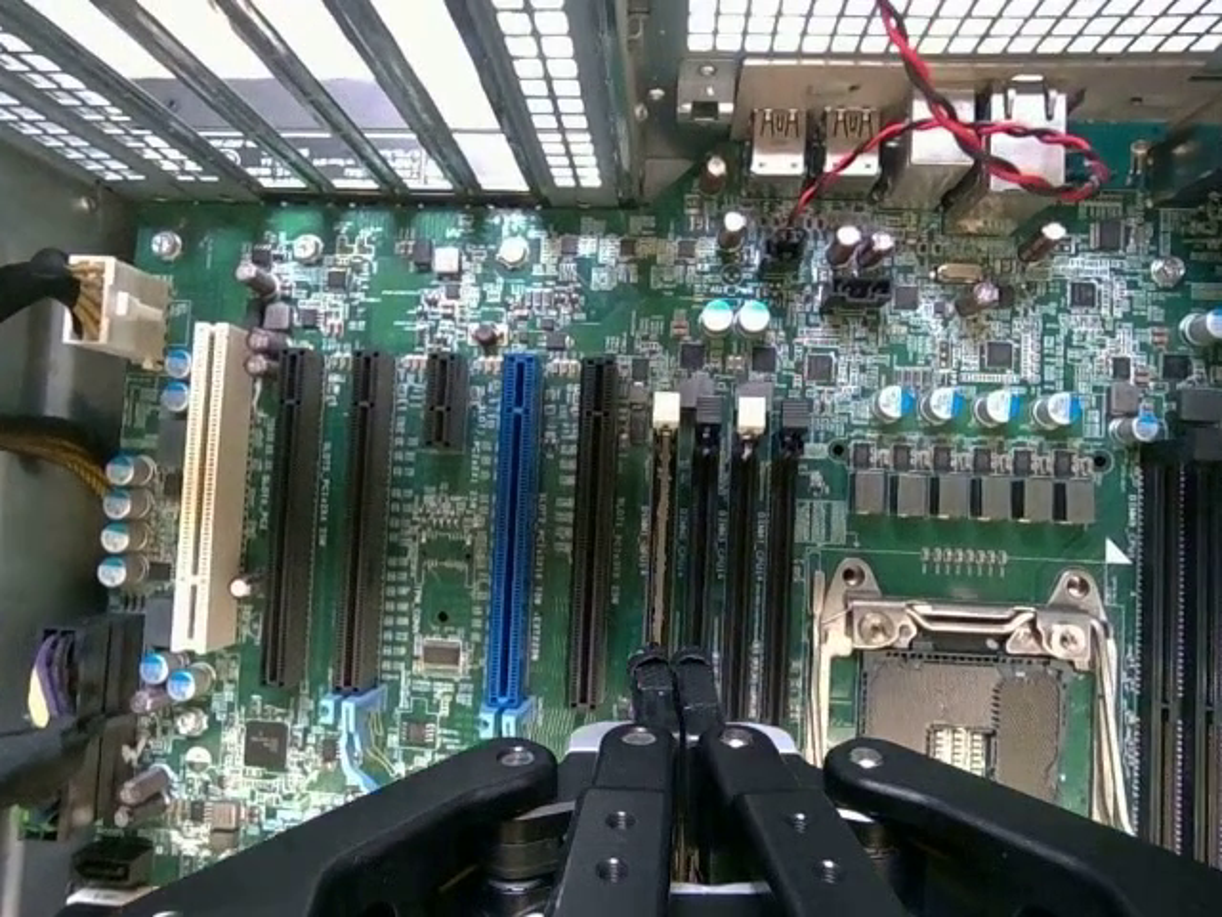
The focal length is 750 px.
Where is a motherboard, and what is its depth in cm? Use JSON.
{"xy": [478, 453], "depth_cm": 20.3}
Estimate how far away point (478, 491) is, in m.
0.203
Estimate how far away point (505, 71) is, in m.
0.139
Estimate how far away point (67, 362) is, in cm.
20.0
